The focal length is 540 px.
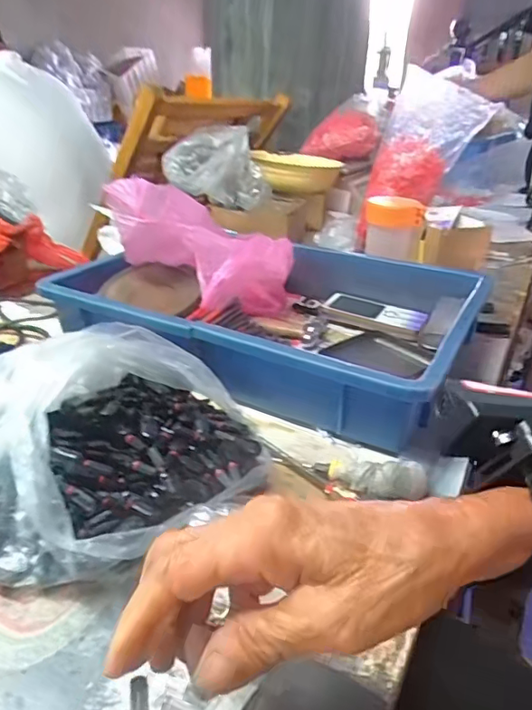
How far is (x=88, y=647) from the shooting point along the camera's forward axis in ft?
0.98

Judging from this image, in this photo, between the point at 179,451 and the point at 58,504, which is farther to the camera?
the point at 179,451

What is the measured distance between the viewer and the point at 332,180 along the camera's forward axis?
3.297ft

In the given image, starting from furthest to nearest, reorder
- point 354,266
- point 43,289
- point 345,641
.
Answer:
point 354,266 > point 43,289 > point 345,641

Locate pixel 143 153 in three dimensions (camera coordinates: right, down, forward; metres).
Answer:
(-0.257, -0.421, 1.124)

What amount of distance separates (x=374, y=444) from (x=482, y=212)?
0.93 m

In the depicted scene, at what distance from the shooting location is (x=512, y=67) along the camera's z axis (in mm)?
1093

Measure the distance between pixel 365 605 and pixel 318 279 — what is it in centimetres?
54.1

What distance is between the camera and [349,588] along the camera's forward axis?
0.18m

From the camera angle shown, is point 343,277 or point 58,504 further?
point 343,277

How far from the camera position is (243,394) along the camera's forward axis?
0.50 meters

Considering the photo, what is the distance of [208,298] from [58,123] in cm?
116.4

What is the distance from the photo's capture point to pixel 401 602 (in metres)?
0.18

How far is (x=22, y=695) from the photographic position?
27.6 centimetres

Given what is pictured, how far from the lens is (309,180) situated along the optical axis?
0.99 m

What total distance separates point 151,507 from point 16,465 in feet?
0.29

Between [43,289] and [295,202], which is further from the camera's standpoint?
[295,202]

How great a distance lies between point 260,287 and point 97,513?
371mm

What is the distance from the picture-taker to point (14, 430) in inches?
13.02

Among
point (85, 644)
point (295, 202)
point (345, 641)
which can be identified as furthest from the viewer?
point (295, 202)

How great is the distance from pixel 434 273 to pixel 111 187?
37.5 cm

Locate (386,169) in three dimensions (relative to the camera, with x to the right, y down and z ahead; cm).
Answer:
(20.0, -30.6, 88.8)

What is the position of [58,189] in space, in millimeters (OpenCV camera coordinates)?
(-591, -470, 1528)
